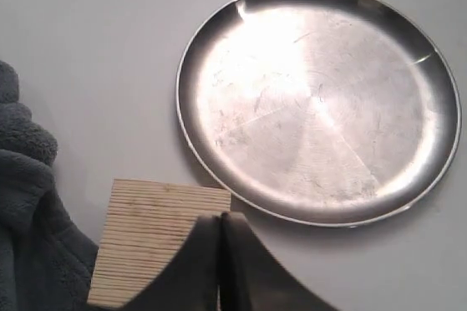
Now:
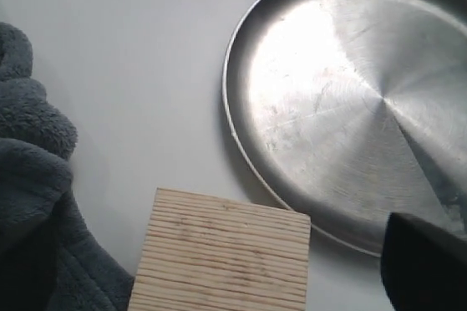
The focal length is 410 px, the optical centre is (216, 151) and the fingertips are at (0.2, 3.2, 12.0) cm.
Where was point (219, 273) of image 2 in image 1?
[161, 237]
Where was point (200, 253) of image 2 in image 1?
[147, 224]
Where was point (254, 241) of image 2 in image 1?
[188, 212]
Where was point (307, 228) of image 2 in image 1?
[228, 200]
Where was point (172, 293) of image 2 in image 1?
[127, 254]
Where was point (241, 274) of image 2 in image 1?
[178, 237]
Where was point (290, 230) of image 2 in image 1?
[215, 202]
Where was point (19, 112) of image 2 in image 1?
[7, 129]
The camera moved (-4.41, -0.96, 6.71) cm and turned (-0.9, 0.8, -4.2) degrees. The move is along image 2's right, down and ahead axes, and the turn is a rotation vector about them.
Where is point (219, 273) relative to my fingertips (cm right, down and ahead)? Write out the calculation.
Match in image 1: (161, 237)
Lens distortion: small
Corrected for the turn = (161, 237) rotated by (0.9, -0.8, 4.2) degrees = (149, 226)
Shift in x = 149 - 219 = -70 px
Pixels from centre = 149 - 216 = -67 px
Depth = (focal length * move right - pixels from centre * move ahead) / shift = (410 * (-4.41) - (-67) * 6.71) / (-70) = (-1808.1 - (-449.57)) / (-70) = -1358.53 / (-70) = 19.4 cm
Right of the camera = (x - centre x) * depth / focal length = (219 - 216) * 19.4 / 410 = 0.1 cm
Down from the camera = (y - centre y) * depth / focal length = (273 - 151) * 19.4 / 410 = 5.8 cm
From the fingertips = (right, down, depth) - fingertips = (0.1, 5.8, 19.4) - (0.2, 3.2, 12.0) = (-0.1, 2.6, 7.4) cm
If I closed now, would that point be between the fingertips? no
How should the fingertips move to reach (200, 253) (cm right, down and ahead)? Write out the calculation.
Match in image 1: (147, 224)
Lens distortion: small
Corrected for the turn = (147, 224) rotated by (0.9, -0.8, 4.2) degrees = (136, 212)
Shift in x = 136 - 200 = -64 px
Pixels from centre = 136 - 216 = -80 px
Depth = (focal length * move right - pixels from centre * move ahead) / shift = (410 * (-4.41) - (-80) * 6.71) / (-64) = (-1808.1 - (-536.8)) / (-64) = -1271.3 / (-64) = 19.9 cm
Right of the camera = (x - centre x) * depth / focal length = (200 - 216) * 19.9 / 410 = -0.8 cm
Down from the camera = (y - centre y) * depth / focal length = (253 - 151) * 19.9 / 410 = 5.0 cm
From the fingertips = (right, down, depth) - fingertips = (-0.8, 5.0, 19.9) - (0.2, 3.2, 12.0) = (-1.0, 1.8, 7.9) cm
If I closed now, would that point be between the fingertips? no
